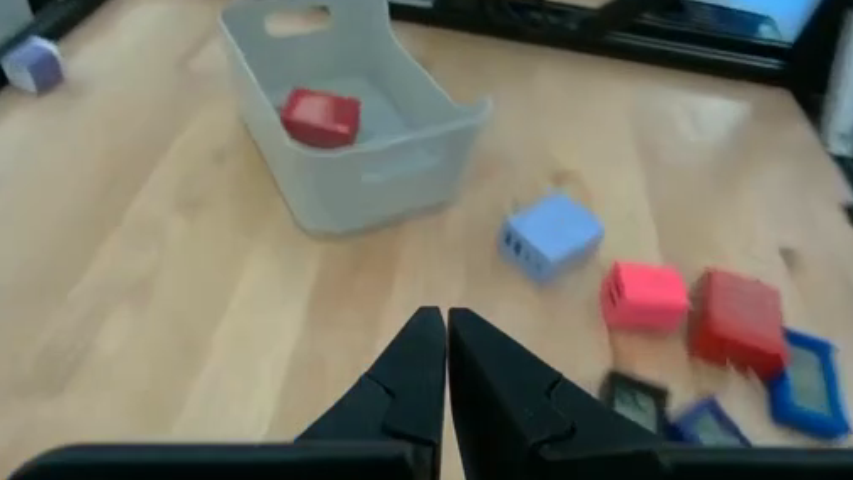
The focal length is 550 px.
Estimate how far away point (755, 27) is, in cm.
63.3
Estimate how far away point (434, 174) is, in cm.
37.7
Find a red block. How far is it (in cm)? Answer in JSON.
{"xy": [735, 325], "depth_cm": 32.3}
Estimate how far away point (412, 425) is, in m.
0.062
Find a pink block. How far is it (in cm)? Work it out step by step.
Location: (646, 293)
Edges: (641, 329), (648, 265)
Apparent span = √((648 − 641)² + (329 − 265)²) = 64 px
Actual span ≈ 4.0 cm
Depth = focal length × actual span / apparent span = 550 × 4.0 / 64 = 34.4 cm
